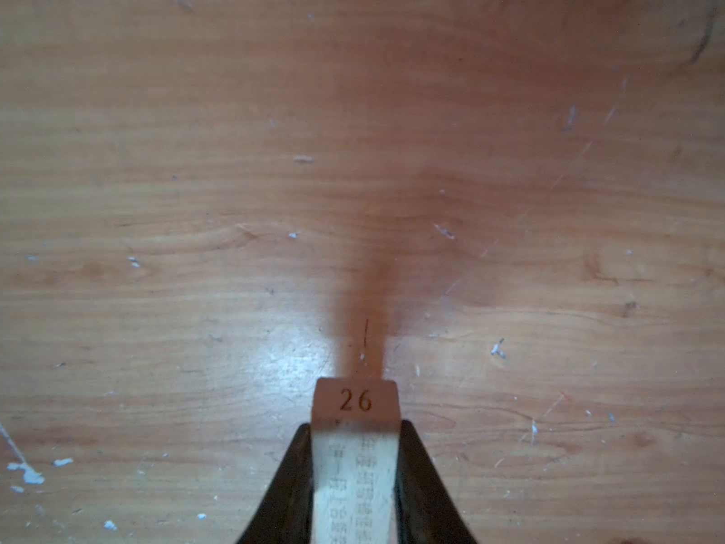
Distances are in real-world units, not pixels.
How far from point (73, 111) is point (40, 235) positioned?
0.145 ft

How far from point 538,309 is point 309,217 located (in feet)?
0.288

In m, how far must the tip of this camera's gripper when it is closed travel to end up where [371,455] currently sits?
0.017

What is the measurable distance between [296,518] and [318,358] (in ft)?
0.193

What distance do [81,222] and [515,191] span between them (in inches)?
5.78

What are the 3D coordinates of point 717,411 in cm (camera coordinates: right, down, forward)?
(14.4, 5.3, 12.8)

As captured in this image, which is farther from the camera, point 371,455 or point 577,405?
point 577,405

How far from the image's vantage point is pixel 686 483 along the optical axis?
0.142m

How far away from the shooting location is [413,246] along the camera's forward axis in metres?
0.105

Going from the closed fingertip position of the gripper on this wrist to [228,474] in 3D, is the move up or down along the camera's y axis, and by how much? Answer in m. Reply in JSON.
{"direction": "down", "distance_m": 0.040}

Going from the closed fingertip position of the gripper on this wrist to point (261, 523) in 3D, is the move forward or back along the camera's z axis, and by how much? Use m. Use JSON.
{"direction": "back", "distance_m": 0.036}

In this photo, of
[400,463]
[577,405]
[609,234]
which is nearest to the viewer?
[400,463]

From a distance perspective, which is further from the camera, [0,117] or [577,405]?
[577,405]

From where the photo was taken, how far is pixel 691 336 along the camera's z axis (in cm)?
11.6

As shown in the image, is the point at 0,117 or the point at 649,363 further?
the point at 649,363

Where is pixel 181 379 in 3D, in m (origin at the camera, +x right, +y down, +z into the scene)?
(-0.075, 0.041, 0.125)

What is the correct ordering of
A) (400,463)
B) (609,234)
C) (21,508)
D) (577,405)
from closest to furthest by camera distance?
1. (400,463)
2. (609,234)
3. (577,405)
4. (21,508)

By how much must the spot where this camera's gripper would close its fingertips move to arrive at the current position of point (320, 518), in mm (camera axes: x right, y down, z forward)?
(-11, 17, -8)

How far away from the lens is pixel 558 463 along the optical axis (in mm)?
138

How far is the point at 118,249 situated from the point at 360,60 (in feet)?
0.332

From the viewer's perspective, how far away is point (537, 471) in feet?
0.460

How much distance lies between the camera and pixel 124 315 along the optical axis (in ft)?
0.378

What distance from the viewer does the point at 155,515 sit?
155mm

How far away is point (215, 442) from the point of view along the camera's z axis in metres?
0.137

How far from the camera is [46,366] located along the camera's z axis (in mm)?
124

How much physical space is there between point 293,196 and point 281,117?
2.2 cm

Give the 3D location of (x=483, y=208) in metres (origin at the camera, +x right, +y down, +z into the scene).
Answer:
(0.039, -0.019, 0.100)
